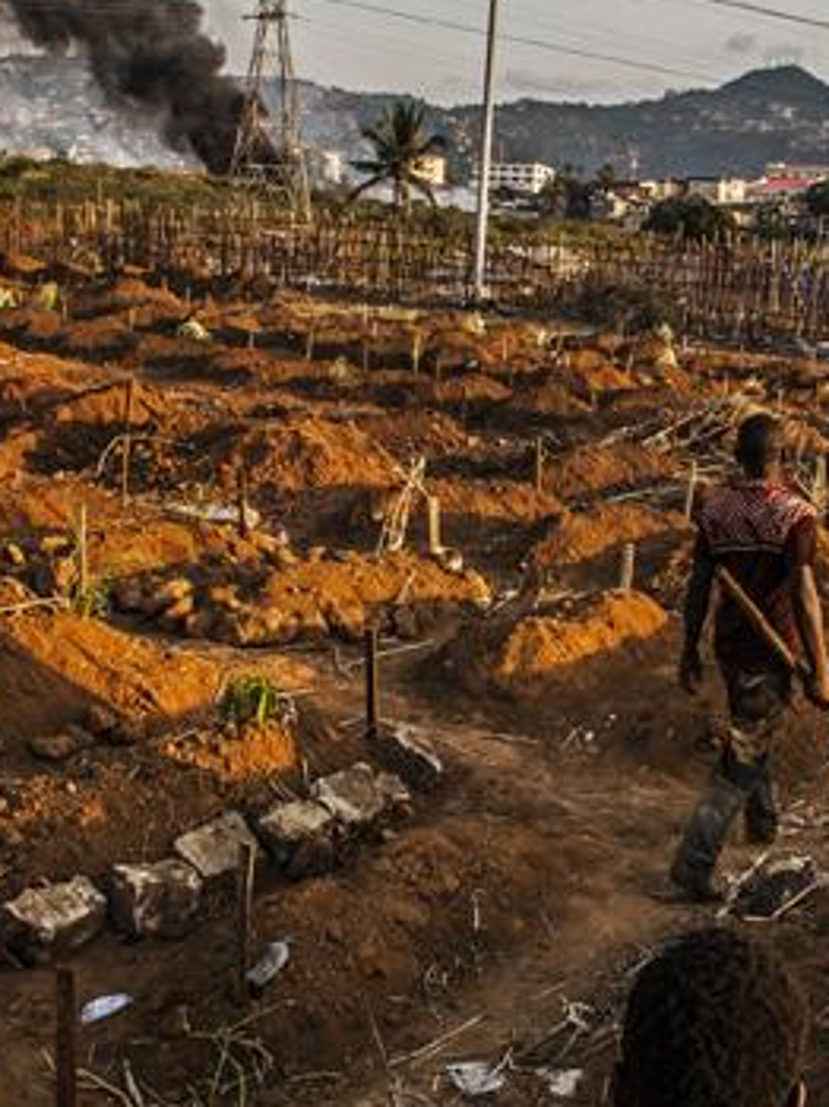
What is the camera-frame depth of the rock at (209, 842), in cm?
568.4
